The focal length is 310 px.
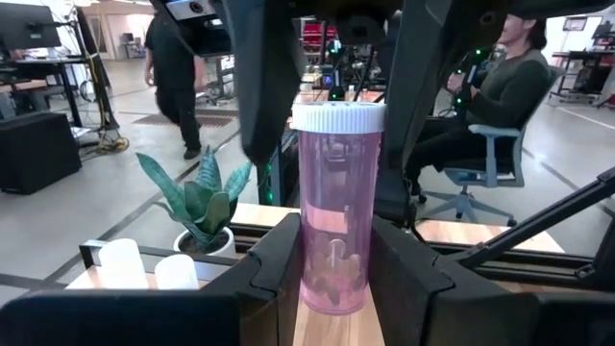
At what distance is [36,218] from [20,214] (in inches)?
6.23

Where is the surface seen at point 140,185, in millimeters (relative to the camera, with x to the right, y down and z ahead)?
(-1474, 80, 2704)

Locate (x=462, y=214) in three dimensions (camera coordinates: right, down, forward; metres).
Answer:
(0.997, 0.254, 2.018)

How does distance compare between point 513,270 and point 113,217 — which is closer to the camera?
point 513,270

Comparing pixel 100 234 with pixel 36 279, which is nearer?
pixel 36 279

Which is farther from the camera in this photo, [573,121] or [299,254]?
[573,121]

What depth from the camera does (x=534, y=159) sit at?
124.94 inches

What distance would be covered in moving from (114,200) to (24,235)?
1.888 feet

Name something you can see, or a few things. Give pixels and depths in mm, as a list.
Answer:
- table (327, 330): 450 mm
- pink medicine bottle (335, 216): 95 mm

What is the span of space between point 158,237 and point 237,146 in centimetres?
172.2

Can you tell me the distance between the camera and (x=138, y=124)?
4.41m

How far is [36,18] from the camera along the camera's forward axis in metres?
3.06

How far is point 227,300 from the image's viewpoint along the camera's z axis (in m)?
0.04

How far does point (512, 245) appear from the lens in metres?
0.50

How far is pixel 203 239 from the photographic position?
0.50 m

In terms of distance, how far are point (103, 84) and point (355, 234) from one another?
14.609 feet

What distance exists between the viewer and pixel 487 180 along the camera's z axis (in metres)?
1.60

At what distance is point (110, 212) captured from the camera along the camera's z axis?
228.8 cm
